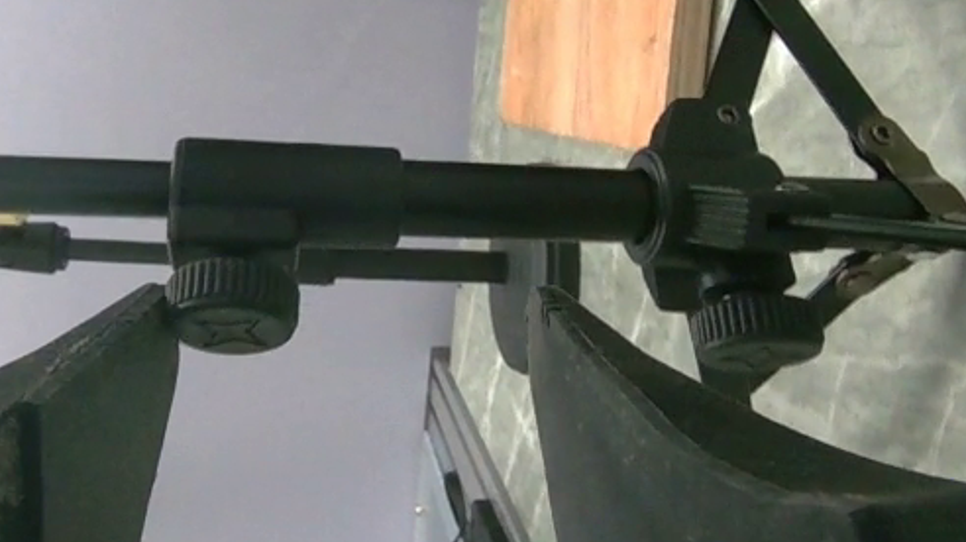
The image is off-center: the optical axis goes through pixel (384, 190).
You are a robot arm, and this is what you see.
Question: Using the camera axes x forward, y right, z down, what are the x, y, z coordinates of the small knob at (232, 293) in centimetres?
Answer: 13.5, -2.4, 1.6

